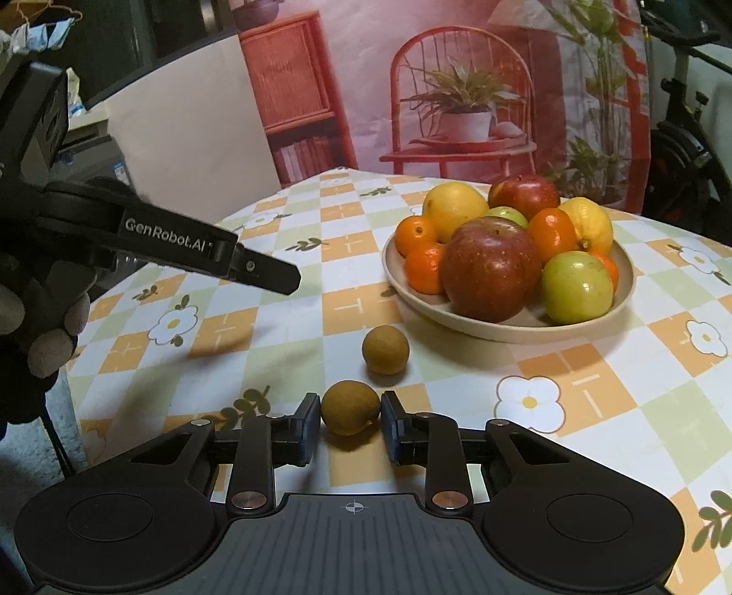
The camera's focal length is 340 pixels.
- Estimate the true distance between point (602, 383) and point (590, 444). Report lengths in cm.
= 4.1
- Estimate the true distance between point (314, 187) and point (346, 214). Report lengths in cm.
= 17.8
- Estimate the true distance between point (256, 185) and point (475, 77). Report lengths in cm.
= 81.7
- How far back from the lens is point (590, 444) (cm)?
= 12.5
